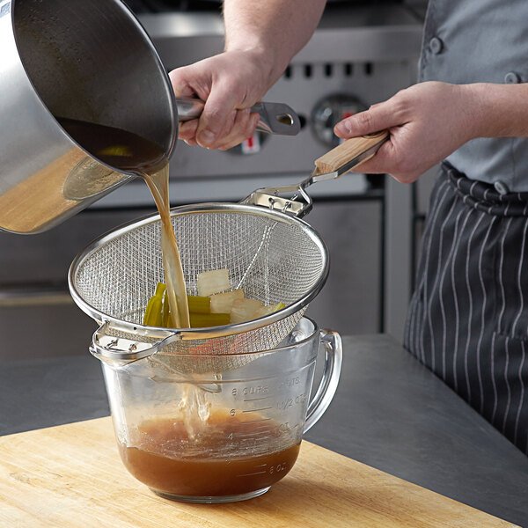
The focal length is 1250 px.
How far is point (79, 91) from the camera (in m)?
1.036
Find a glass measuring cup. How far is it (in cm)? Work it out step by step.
Position in the image: (220, 416)
Edge pixels: (118, 446), (338, 379)
Span in pixels = √((338 − 118)² + (446 − 379)²) = 230 px
True span ≈ 18.8 cm
Depth = focal length × true span ÷ span in pixels = 1250 × 18.8 ÷ 230 = 102.2 cm
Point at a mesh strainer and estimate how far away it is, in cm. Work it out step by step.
Position in the image: (206, 247)
Edge pixels: (98, 321), (385, 136)
Span in pixels = √((385 − 98)² + (321 − 136)²) = 341 px
True span ≈ 32.0 cm
Depth = focal length × true span ÷ span in pixels = 1250 × 32.0 ÷ 341 = 117.3 cm
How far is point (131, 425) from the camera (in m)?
1.028
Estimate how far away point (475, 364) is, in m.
1.318
